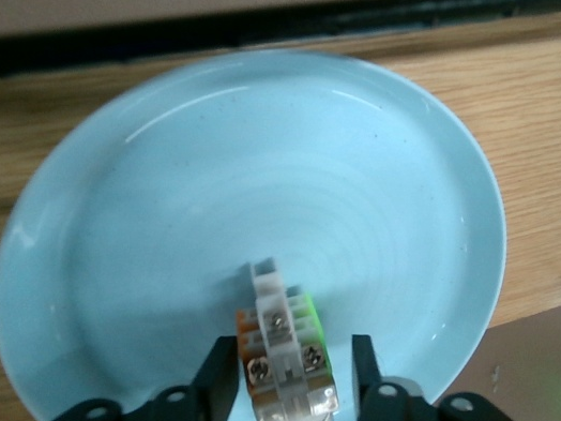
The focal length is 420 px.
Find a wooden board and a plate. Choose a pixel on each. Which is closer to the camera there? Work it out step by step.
Wooden board: pixel (542, 154), depth: about 18.7 cm
Plate: pixel (243, 229), depth: about 15.8 cm
Compare the depths: 15.8 < 18.7
Closer: plate
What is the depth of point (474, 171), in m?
0.167
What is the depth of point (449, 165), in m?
0.168
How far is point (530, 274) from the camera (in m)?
0.213
